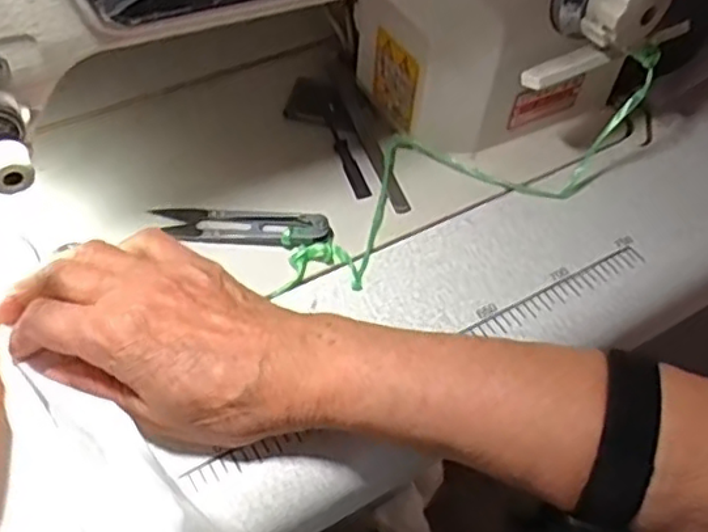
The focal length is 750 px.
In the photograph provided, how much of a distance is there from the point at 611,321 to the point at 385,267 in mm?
123

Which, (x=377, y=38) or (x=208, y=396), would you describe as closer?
(x=208, y=396)

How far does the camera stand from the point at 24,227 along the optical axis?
1.327 feet

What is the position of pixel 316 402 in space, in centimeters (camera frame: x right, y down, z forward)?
(-1.6, 5.7, 31.0)

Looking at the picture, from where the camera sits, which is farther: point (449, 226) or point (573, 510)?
point (449, 226)

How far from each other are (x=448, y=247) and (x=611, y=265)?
0.090m

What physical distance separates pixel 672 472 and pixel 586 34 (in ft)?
0.742

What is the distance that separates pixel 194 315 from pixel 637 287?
0.785ft

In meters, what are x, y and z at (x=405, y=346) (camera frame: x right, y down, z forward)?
(0.022, 0.034, 0.319)

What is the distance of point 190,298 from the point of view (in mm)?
331

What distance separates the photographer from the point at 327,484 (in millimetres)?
336

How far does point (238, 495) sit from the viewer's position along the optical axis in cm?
32.4

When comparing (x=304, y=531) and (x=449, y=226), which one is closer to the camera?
(x=304, y=531)

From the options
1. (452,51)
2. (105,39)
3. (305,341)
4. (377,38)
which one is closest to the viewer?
(105,39)

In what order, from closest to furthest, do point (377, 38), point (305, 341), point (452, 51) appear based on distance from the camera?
point (305, 341)
point (452, 51)
point (377, 38)

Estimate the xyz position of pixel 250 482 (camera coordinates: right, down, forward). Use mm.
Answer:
(-45, 95, 328)

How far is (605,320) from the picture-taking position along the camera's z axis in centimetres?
39.4

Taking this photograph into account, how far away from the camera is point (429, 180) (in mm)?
441

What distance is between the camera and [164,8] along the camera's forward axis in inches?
11.14

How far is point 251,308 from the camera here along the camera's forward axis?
1.116 feet

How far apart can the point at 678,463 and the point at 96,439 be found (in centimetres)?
23.1

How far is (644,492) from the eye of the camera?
0.951 ft

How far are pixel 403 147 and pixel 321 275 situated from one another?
0.362 feet
